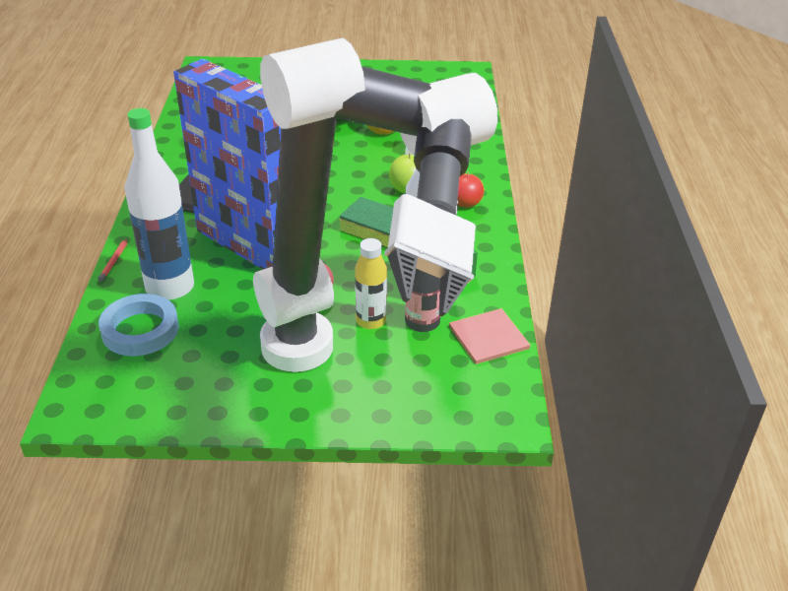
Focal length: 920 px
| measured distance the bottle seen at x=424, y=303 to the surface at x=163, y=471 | 3.9 ft |
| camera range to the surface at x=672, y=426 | 4.7 ft |
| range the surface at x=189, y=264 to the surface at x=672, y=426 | 2.6 ft |
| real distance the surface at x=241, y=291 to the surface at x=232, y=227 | 0.4 ft |
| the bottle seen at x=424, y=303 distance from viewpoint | 4.4 ft |
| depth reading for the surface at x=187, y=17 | 14.3 ft |
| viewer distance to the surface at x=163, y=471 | 7.4 ft |
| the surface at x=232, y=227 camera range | 4.8 ft |
